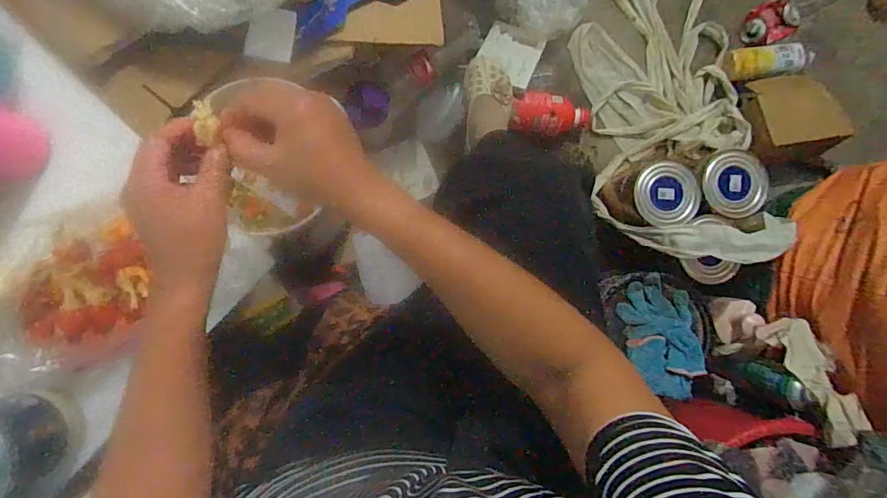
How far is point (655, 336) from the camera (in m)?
0.829
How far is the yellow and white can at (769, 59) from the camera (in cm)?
102.7
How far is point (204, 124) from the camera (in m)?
0.340
